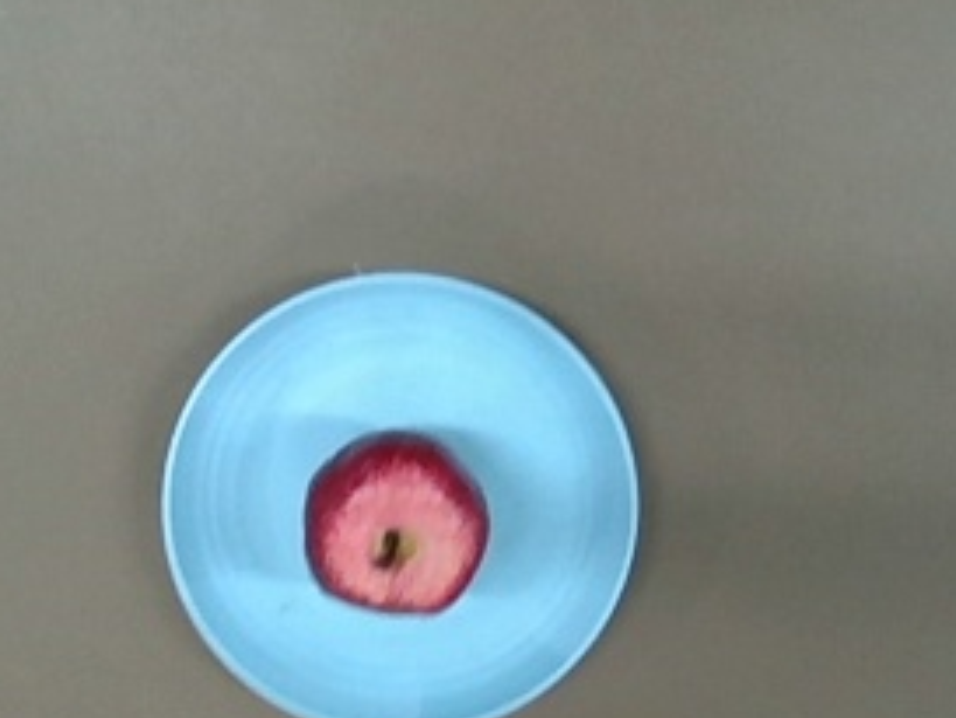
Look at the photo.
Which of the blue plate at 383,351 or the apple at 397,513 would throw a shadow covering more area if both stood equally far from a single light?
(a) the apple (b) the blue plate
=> b
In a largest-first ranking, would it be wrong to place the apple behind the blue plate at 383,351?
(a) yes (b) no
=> b
